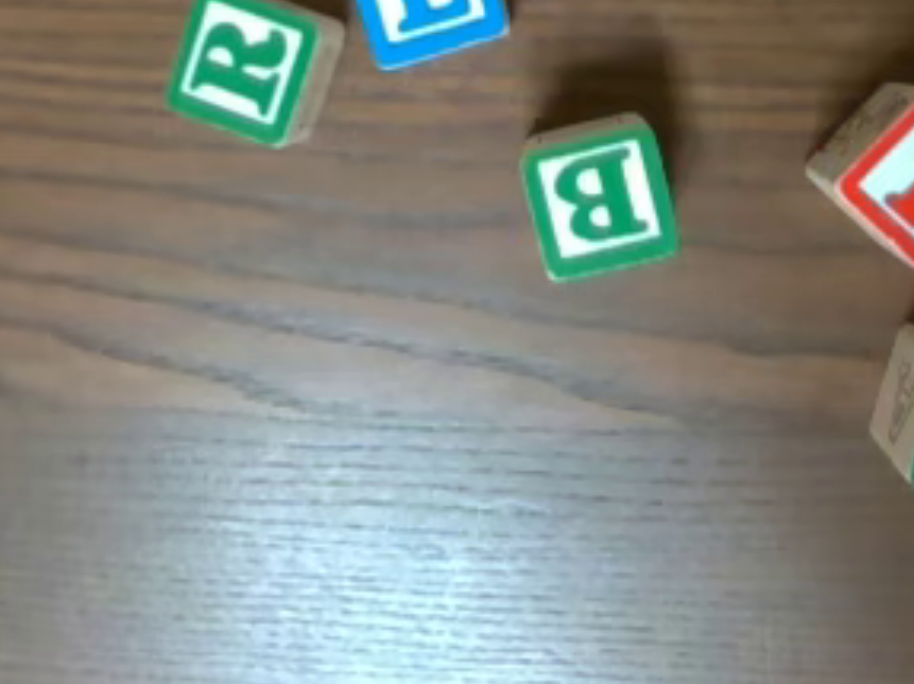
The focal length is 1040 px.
The real width of the green block at 603,217 is roughly 3.0 centimetres.
In camera coordinates, the green block at 603,217 has a depth of 22.9 centimetres.
